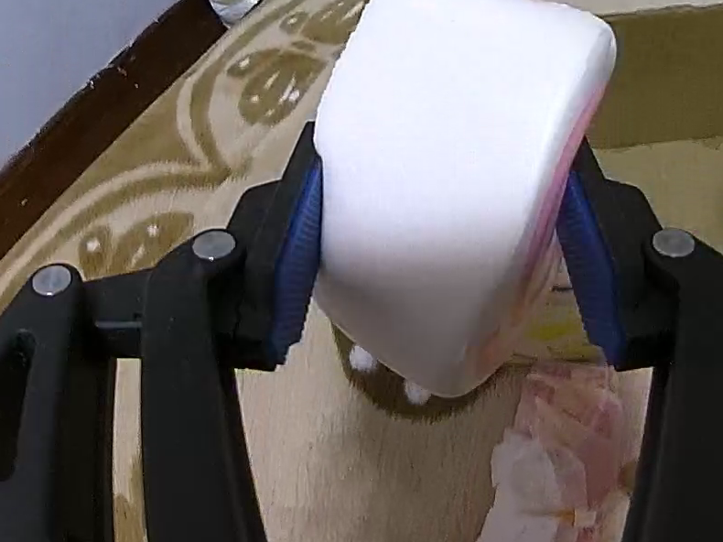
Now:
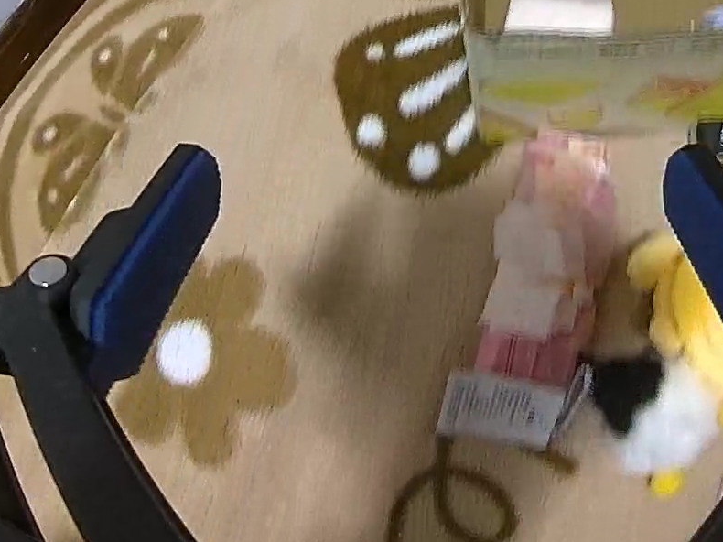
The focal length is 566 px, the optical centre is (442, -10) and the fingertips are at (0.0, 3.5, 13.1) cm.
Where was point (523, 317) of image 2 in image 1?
out of view
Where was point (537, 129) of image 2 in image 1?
[537, 359]
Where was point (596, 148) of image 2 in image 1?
[600, 376]
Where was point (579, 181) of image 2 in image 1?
[582, 410]
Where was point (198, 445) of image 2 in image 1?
out of view
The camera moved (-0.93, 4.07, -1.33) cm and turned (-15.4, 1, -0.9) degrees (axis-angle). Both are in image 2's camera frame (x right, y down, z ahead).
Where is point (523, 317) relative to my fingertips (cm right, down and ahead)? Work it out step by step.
Same point in image 1: out of view, so can't triangulate
Estimated depth ≈ 21.6 cm
Right of the camera ≈ 3.6 cm
Down from the camera ≈ 14.3 cm
From the fingertips = (right, down, depth) − fingertips = (3.6, 14.3, 21.6) − (0.0, 3.5, 13.1) = (3.6, 10.8, 8.5) cm
Would the fingertips close on that exact spot? no
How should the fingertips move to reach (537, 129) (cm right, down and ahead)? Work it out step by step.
Same point in image 1: (537, 359)
Lens distortion: too large to triangulate
Estimated depth ≈ 28.4 cm
Right of the camera ≈ 4.9 cm
Down from the camera ≈ 7.2 cm
From the fingertips = (right, down, depth) − fingertips = (4.9, 7.2, 28.4) − (0.0, 3.5, 13.1) = (4.9, 3.7, 15.3) cm
Would the fingertips close on that exact spot? no
